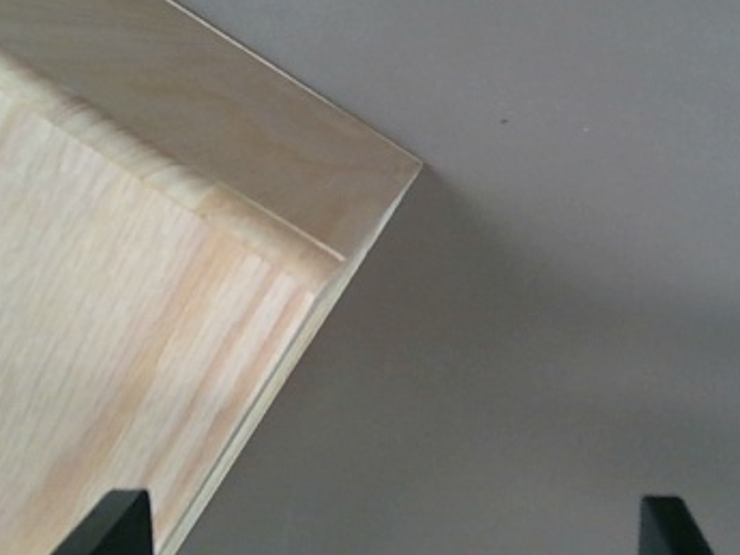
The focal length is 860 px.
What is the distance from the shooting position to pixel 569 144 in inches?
18.45

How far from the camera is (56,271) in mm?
229

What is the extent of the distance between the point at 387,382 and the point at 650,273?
0.172 metres

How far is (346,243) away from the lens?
25.6 centimetres

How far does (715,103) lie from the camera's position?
450 millimetres

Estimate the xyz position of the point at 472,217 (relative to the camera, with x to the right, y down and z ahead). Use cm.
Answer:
(5.9, -3.5, 48.9)

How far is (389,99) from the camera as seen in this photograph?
476 millimetres

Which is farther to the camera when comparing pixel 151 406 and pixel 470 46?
pixel 470 46

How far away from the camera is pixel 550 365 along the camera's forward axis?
509 mm

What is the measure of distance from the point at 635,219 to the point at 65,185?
0.340 metres

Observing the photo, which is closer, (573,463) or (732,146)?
(732,146)

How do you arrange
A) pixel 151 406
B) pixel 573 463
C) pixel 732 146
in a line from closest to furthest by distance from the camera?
pixel 151 406 → pixel 732 146 → pixel 573 463

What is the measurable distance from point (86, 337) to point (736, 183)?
0.366 meters

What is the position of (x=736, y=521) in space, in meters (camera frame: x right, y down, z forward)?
(0.228, 0.152, 0.525)

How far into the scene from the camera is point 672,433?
509mm

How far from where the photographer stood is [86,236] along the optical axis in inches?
8.75

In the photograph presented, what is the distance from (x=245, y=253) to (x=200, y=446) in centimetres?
5.9

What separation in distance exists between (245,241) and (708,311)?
352mm

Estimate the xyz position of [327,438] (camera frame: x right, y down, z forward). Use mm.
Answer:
(-26, 99, 546)

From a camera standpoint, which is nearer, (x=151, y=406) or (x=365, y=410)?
(x=151, y=406)

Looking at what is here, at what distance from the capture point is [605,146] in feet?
1.528

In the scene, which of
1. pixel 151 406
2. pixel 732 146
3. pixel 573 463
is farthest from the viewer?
pixel 573 463

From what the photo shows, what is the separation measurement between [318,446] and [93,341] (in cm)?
33.0
